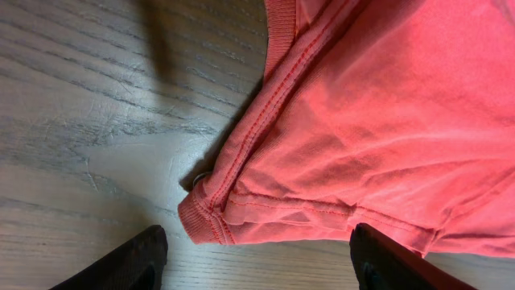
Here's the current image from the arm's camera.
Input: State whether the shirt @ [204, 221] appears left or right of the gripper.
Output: left
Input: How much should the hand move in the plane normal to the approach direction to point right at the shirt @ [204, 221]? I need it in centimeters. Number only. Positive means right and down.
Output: (-3.0, 3.1)
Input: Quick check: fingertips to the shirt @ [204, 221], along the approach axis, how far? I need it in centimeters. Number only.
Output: 4.2
